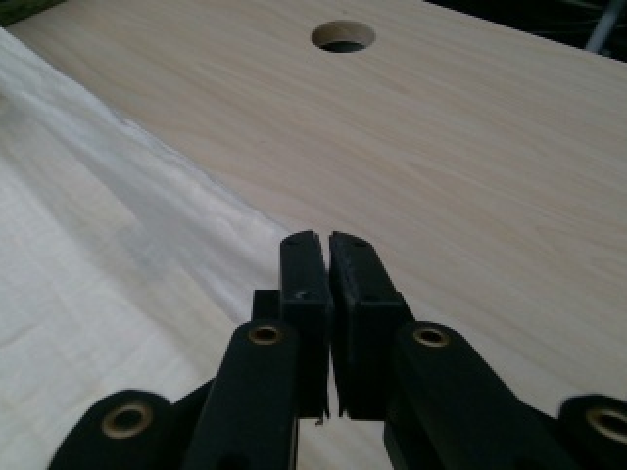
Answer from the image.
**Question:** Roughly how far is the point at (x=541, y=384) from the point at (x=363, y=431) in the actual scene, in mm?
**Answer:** 72 millimeters

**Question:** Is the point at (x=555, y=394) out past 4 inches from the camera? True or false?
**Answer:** true

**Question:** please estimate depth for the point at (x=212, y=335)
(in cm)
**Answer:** 18.4 centimeters

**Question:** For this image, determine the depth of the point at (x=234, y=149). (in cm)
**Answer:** 25.4 centimeters

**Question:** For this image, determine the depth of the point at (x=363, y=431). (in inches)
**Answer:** 6.3 inches

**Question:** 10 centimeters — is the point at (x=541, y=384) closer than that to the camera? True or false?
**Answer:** false

